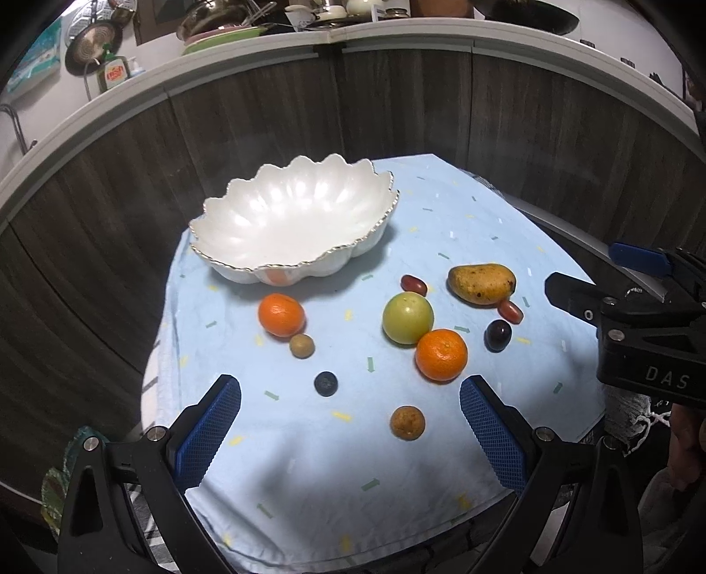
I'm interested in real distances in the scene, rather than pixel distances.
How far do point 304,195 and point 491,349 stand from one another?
36.5cm

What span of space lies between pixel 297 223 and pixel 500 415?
37.9 cm

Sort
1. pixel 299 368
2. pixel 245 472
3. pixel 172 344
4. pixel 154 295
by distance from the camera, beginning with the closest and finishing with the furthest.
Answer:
pixel 245 472
pixel 299 368
pixel 172 344
pixel 154 295

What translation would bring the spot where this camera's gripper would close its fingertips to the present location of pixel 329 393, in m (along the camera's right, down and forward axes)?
(-0.017, 0.046, 0.095)

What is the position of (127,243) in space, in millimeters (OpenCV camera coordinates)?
(-449, -113, 405)

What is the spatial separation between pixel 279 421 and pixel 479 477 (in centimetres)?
17.4

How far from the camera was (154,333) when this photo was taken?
541 mm

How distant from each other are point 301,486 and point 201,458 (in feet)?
0.47

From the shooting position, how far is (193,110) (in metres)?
0.37

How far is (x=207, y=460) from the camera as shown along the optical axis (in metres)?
0.07

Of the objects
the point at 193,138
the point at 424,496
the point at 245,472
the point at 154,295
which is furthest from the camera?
the point at 154,295

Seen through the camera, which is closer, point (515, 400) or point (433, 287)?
point (515, 400)

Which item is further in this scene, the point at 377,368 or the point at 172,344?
the point at 172,344

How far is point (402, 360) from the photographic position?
24.2cm

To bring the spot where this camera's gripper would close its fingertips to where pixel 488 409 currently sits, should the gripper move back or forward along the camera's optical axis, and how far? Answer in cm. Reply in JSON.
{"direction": "back", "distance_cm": 5.0}

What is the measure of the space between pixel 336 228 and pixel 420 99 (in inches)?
16.03

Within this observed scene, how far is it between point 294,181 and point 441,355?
14.57 inches

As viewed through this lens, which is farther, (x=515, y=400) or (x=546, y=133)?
(x=546, y=133)

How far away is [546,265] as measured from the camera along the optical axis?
0.29 meters

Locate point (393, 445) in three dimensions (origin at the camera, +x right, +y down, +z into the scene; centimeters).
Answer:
(3.4, 11.5, 19.2)

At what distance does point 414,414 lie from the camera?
19.0 centimetres

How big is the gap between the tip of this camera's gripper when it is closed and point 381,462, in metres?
0.11

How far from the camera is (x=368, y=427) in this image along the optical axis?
20.4 centimetres

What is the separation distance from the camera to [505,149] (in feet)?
1.42

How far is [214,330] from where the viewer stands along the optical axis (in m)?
0.28

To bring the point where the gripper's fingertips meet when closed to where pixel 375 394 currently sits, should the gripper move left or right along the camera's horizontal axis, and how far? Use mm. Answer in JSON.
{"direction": "right", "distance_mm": 22}

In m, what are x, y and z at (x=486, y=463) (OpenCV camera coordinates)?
(0.109, 0.131, 0.168)
